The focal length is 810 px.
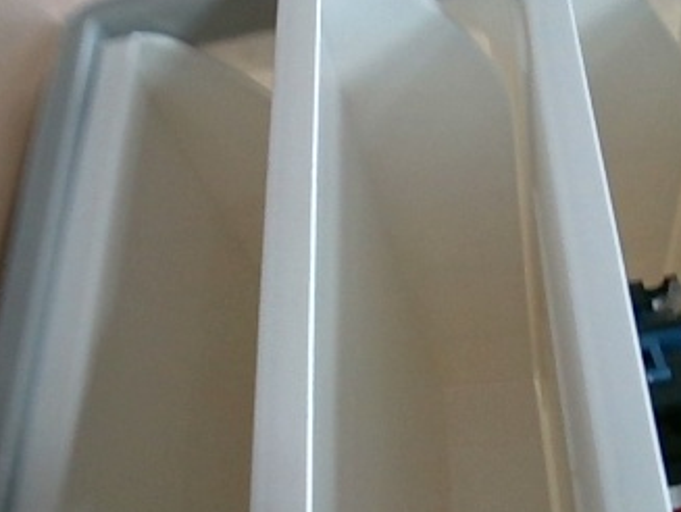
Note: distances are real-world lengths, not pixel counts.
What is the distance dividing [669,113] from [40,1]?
8.53 inches

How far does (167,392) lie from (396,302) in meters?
0.099

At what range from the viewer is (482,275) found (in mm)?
352

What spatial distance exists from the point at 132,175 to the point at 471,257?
0.507ft

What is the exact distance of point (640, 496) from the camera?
0.152 metres

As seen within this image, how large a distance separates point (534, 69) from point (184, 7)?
11.5cm

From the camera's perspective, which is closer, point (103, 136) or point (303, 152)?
point (303, 152)

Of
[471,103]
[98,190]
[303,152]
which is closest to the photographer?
[303,152]

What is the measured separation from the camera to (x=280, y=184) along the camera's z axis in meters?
0.203

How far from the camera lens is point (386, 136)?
0.288 meters

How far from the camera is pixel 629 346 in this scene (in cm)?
16.9

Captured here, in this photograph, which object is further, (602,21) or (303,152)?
(602,21)

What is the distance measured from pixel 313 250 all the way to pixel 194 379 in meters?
0.101

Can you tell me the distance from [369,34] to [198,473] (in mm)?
152

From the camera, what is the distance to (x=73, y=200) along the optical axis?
231 millimetres

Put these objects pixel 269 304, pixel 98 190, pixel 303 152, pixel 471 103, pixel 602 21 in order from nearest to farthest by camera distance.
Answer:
pixel 269 304 → pixel 303 152 → pixel 98 190 → pixel 602 21 → pixel 471 103

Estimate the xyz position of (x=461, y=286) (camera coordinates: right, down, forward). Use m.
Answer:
(0.053, 0.014, 0.355)

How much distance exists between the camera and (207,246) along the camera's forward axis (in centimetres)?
30.2

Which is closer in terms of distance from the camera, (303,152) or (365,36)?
(303,152)

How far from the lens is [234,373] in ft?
1.022

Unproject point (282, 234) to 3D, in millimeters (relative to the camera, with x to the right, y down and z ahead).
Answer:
(-14, -5, 195)

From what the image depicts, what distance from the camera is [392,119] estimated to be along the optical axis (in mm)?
284

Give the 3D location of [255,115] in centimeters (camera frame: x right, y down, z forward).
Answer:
(-3.0, -4.9, 29.0)
